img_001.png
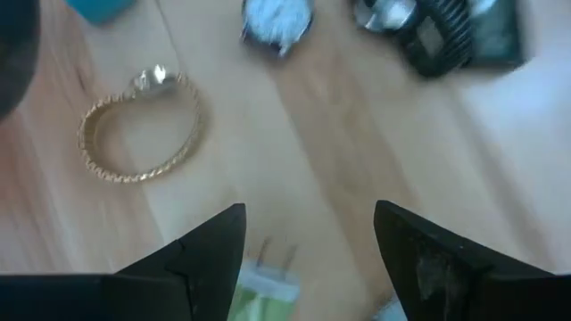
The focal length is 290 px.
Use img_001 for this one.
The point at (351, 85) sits 0.169 metres from the camera.
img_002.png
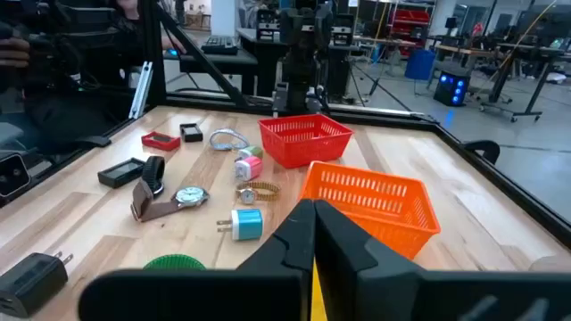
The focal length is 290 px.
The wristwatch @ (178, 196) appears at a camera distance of 0.382 metres.
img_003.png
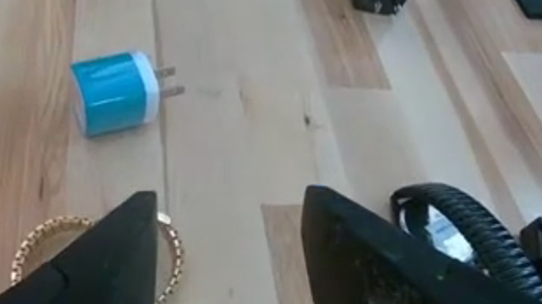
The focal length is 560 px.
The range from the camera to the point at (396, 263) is 0.077 metres.
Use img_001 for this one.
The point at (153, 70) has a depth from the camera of 0.161 metres.
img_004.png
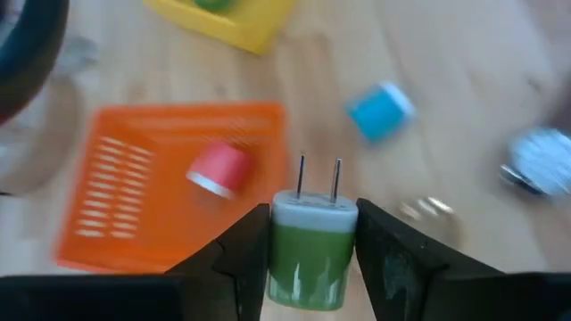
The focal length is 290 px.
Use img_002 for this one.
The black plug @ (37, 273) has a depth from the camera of 0.236 metres.
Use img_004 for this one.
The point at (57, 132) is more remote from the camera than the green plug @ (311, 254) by 0.185 metres.
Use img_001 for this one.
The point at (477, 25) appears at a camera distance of 0.166 metres.
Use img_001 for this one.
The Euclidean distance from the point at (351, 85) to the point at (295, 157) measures 0.054 metres.
